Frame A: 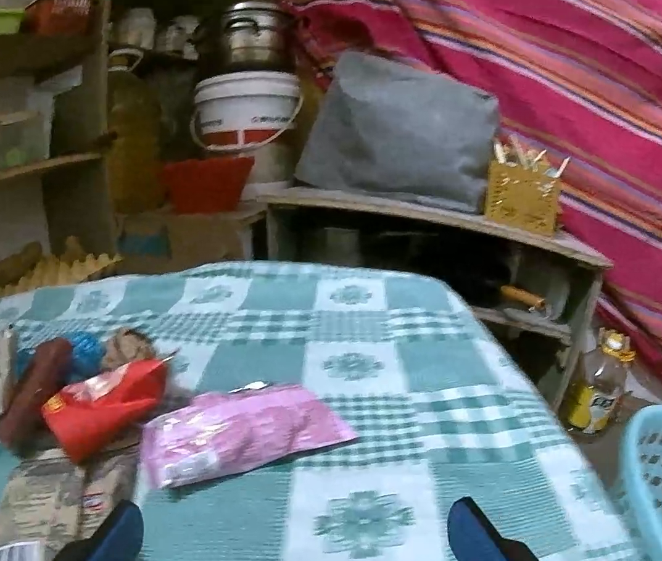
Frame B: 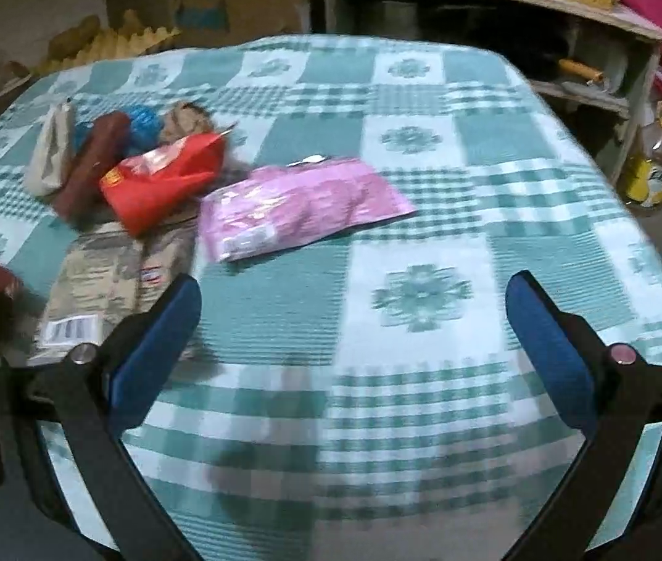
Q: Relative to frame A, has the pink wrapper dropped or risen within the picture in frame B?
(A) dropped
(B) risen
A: B
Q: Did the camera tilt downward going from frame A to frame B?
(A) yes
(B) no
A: A
